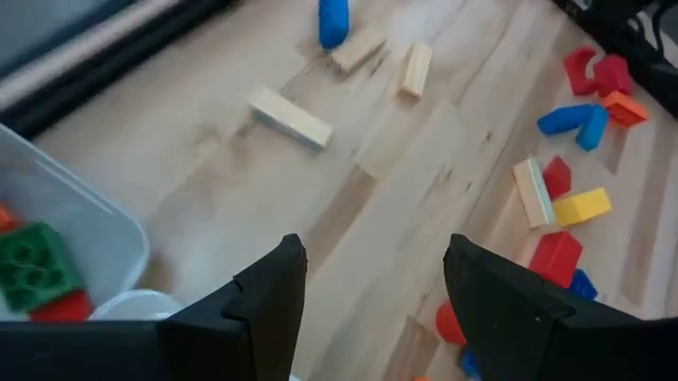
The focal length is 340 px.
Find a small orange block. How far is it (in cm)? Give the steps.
Pixel: (629, 114)
Edges: (604, 98), (642, 122)
Size in the image = sqrt((642 - 604)**2 + (122 - 98)**2) = 45 px
Actual size ~ 6.3 cm
Distance from the camera = focal length * actual size / size in the image = 340 * 6.3 / 45 = 47.6 cm
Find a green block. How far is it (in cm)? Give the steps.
Pixel: (38, 274)
Edges: (17, 231), (48, 302)
Size in the image = sqrt((48 - 17)**2 + (302 - 231)**2) = 77 px
Actual size ~ 4.8 cm
Distance from the camera = focal length * actual size / size in the image = 340 * 4.8 / 77 = 21.2 cm
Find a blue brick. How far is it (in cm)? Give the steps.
Pixel: (566, 118)
Edges: (539, 127), (591, 111)
Size in the image = sqrt((591 - 539)**2 + (127 - 111)**2) = 54 px
Actual size ~ 6.9 cm
Distance from the camera = focal length * actual size / size in the image = 340 * 6.9 / 54 = 43.4 cm
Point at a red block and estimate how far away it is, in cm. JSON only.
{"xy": [558, 248], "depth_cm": 35.5}
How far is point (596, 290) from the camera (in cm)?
39.7
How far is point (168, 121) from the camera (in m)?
0.283
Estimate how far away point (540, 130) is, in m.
0.444
